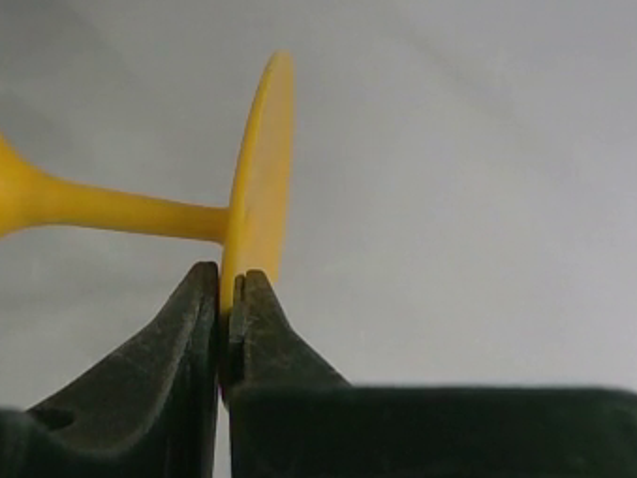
point (121,318) farther than point (497,273) by: 5.1 cm.
point (528,273) observed depth: 25.2 cm.
depth of point (158,183): 31.1 cm.
